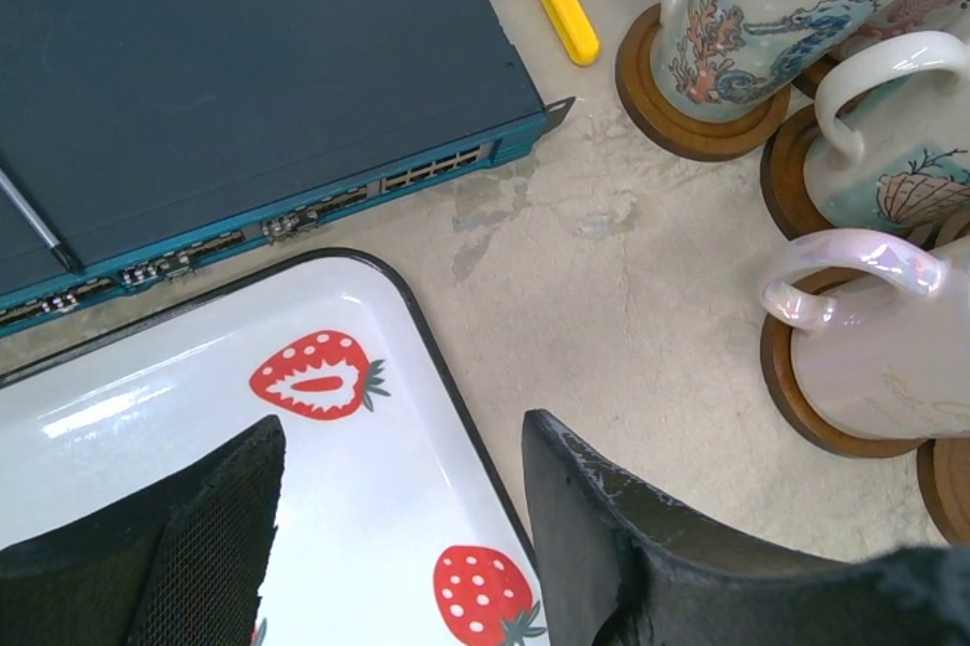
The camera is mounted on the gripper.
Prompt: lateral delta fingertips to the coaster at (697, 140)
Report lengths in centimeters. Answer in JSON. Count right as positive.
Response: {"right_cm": 16.1}

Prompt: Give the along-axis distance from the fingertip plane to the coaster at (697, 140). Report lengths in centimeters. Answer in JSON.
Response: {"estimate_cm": 24.7}

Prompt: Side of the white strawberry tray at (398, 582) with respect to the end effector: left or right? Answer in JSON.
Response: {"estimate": "left"}

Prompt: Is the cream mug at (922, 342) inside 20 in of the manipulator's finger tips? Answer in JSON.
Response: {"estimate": true}

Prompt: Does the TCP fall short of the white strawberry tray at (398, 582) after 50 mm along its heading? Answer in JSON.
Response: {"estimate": false}

